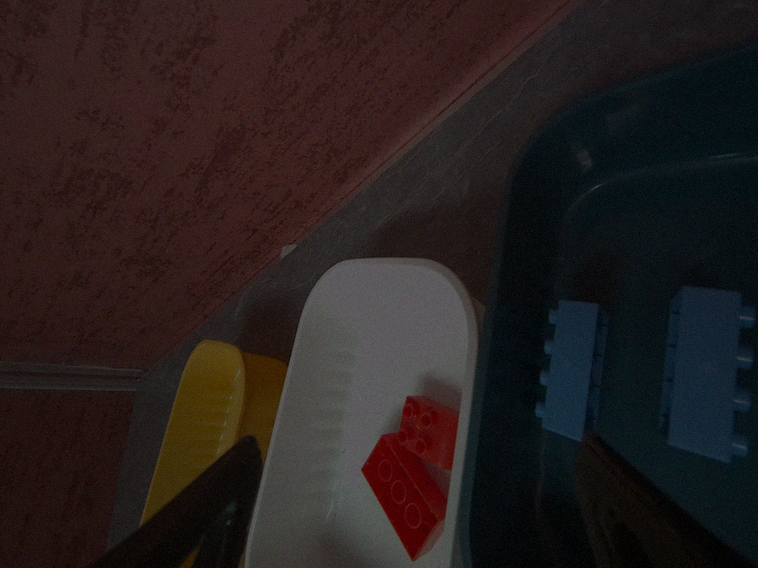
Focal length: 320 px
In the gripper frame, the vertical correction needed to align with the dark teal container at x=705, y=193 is 4.6 cm up.
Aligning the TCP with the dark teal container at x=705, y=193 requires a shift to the right.
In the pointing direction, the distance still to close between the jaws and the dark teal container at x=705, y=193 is 10.5 cm.
